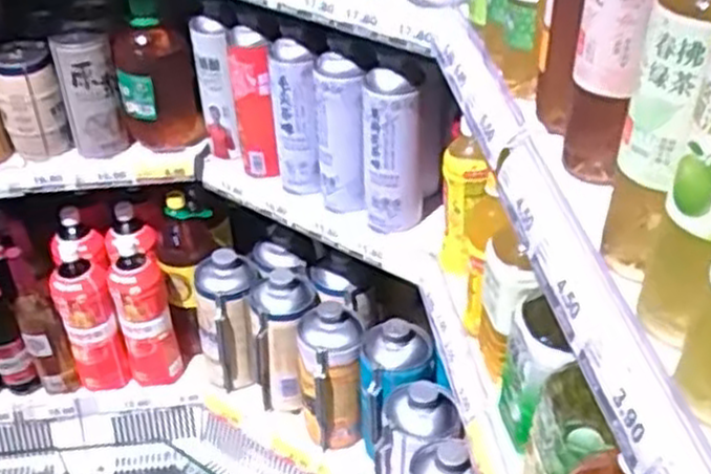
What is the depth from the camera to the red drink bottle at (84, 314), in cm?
144.9
